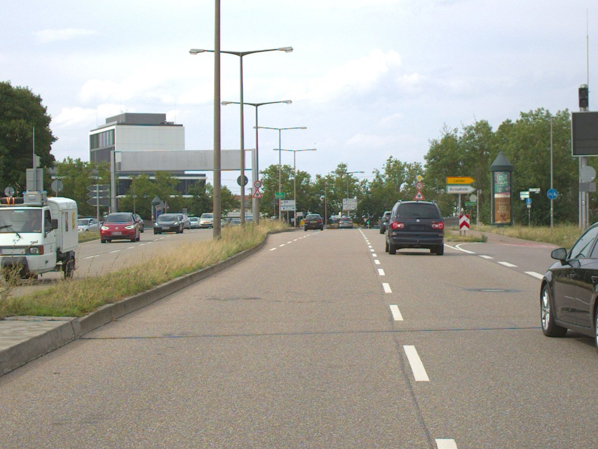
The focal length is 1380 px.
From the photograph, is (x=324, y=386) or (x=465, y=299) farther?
(x=465, y=299)

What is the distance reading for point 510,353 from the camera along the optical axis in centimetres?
1449

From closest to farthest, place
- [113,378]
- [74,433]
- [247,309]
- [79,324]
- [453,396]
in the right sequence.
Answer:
[74,433], [453,396], [113,378], [79,324], [247,309]

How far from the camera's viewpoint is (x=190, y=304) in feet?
67.4

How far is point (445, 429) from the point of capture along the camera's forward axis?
9.50 m

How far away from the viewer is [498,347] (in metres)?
15.0

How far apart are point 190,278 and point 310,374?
12285mm

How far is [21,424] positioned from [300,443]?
6.62 ft

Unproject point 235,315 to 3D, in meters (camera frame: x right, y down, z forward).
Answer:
(-0.87, 1.23, 18.80)

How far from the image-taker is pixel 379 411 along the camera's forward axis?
33.7 feet

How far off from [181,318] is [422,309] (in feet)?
13.7

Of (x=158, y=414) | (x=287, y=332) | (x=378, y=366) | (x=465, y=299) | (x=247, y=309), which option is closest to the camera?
(x=158, y=414)

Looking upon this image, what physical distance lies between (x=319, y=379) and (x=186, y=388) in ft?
4.30

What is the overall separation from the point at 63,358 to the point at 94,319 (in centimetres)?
259

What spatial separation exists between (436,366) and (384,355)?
112 cm

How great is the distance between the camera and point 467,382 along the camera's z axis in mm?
12034

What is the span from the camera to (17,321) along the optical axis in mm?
14721

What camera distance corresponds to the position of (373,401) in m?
10.9

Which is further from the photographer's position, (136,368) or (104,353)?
(104,353)

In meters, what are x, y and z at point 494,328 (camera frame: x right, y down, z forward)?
(2.47, 1.30, 17.45)

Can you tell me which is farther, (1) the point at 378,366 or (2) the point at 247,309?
(2) the point at 247,309

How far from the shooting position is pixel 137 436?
29.6 feet

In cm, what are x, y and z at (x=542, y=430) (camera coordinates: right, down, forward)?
(167, 140, 946)
